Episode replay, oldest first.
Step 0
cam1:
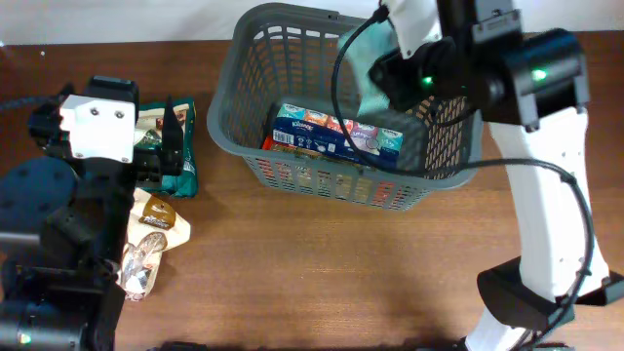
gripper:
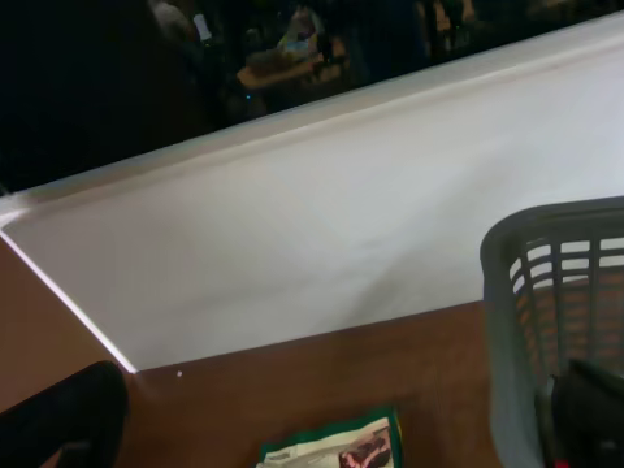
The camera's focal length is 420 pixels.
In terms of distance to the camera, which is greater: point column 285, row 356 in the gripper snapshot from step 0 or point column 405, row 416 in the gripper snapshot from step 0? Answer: point column 285, row 356 in the gripper snapshot from step 0
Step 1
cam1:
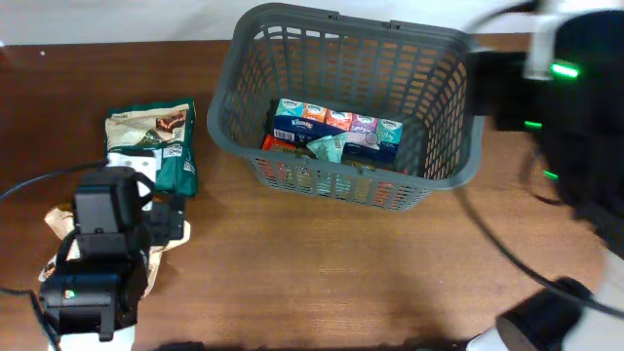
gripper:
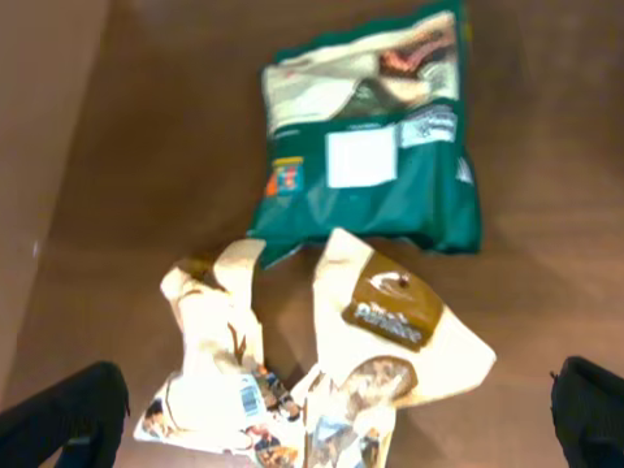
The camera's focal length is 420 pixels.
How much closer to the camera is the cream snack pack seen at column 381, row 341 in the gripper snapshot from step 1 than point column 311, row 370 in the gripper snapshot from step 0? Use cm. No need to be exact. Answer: 41cm
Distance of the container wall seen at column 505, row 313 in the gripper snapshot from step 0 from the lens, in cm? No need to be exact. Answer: 33cm
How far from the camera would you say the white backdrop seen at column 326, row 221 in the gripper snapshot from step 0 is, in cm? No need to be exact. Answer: 63cm
